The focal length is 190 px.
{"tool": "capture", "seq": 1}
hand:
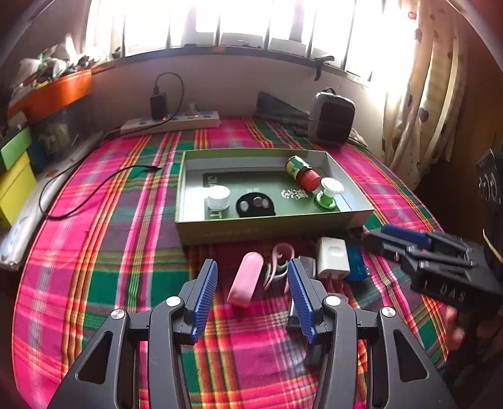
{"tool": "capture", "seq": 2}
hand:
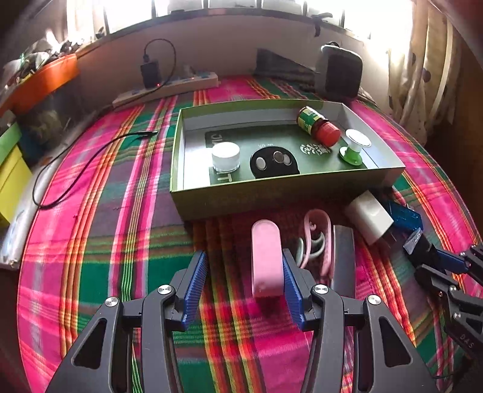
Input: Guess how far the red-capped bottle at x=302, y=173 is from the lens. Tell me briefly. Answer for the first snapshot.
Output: That's 267 mm.
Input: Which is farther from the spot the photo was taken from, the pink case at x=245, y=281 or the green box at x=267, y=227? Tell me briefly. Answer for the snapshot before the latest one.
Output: I think the green box.
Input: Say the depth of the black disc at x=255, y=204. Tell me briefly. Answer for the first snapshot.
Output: Somewhere near 214 mm.
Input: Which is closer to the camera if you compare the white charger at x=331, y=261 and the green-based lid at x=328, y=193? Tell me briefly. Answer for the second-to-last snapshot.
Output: The white charger is closer to the camera.
